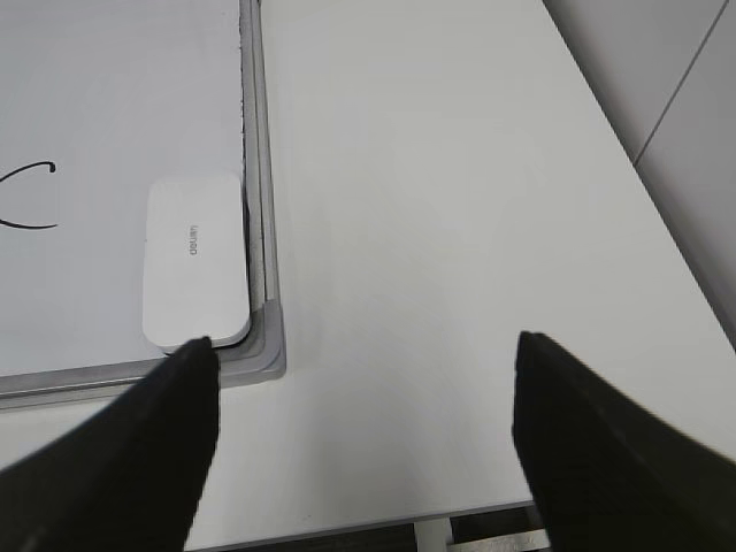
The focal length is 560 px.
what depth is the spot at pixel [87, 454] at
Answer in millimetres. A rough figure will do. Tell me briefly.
76 mm, roughly.
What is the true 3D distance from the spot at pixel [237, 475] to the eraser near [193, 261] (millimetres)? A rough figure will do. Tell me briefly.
Straight line: 131 mm.
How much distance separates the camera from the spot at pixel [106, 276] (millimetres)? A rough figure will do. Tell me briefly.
Close to 375 mm.
